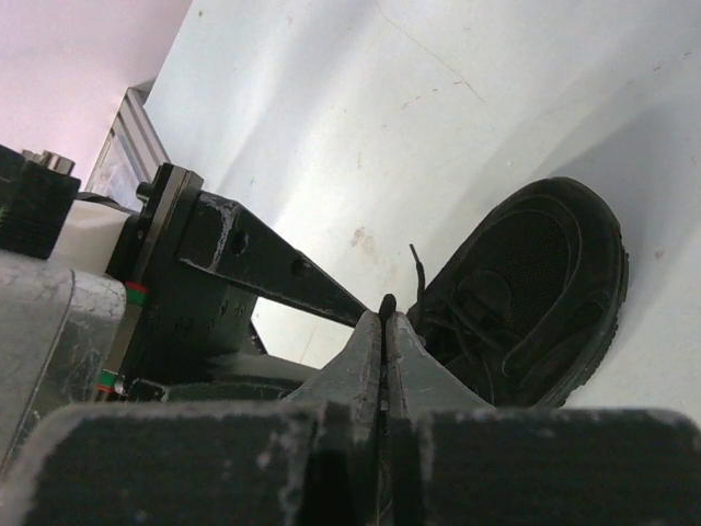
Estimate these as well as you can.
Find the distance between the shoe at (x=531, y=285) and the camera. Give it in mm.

236 millimeters

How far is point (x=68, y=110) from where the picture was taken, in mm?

662 millimeters

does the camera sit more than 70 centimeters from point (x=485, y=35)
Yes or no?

No

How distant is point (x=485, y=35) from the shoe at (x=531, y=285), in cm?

19.1 centimeters

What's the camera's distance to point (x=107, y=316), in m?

0.135 meters

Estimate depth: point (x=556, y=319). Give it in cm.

23.5 centimeters

